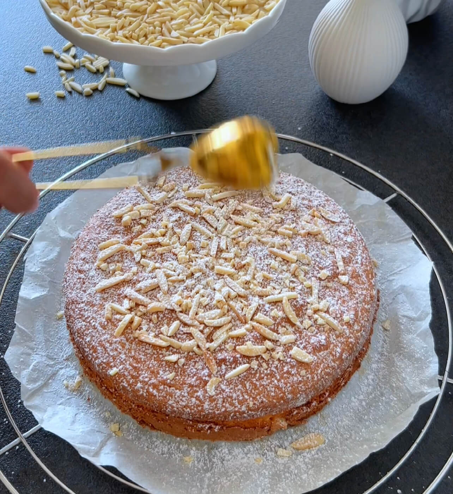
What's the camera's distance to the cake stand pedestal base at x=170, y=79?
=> 741 mm.
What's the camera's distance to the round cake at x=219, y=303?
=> 539 mm.
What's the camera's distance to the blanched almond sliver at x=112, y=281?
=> 553 mm.
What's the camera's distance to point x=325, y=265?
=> 567 mm.
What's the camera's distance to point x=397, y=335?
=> 590 mm.
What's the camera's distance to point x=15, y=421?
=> 564 mm.
